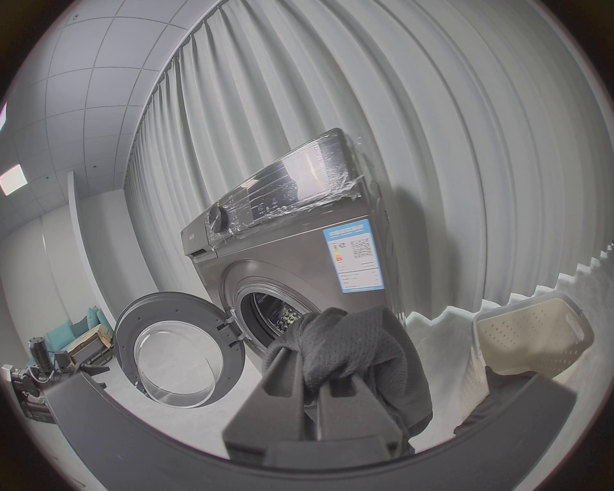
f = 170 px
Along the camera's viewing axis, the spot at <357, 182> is 19.5 centimeters out.
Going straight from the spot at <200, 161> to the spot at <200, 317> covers 112.1 centimeters.
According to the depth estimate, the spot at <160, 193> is 145.1 centimeters from the camera.
